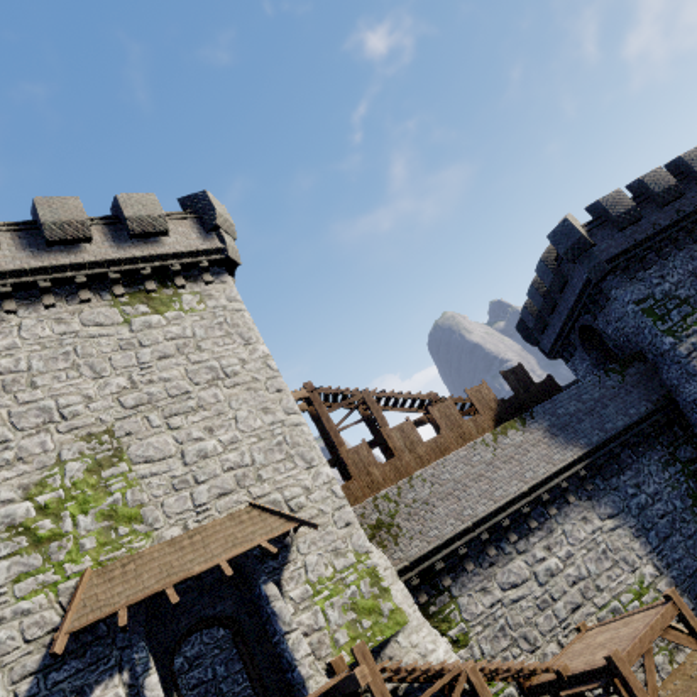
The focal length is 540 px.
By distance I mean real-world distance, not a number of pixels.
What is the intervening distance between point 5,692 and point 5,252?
12080 millimetres

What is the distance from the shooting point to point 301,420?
18364mm

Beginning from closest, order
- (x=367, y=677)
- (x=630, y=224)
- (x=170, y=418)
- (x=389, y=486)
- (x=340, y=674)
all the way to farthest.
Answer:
(x=367, y=677)
(x=340, y=674)
(x=170, y=418)
(x=389, y=486)
(x=630, y=224)

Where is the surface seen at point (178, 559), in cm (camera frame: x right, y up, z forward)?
(-417, -525, 1431)

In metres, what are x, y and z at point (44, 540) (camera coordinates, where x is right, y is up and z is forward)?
(-7.23, -4.60, 14.10)

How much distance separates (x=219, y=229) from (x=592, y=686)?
61.6 feet

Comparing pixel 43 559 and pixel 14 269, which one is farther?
pixel 14 269

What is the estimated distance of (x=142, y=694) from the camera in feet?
41.8

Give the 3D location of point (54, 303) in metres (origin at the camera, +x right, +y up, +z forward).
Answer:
(-8.96, 1.42, 17.75)

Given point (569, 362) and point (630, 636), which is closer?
point (630, 636)

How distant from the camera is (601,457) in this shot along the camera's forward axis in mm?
21707

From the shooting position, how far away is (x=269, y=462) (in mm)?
17068

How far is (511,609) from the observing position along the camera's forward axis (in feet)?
60.8

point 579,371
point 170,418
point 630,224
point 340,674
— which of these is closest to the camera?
point 340,674

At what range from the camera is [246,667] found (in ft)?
48.9

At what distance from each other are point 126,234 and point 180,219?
2118mm

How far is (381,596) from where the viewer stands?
15726 millimetres

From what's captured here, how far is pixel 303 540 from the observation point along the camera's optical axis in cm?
1599

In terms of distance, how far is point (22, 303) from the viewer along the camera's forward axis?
17618 mm

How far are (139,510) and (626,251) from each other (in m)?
22.0

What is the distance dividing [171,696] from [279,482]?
5.63m

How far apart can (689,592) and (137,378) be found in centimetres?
2084
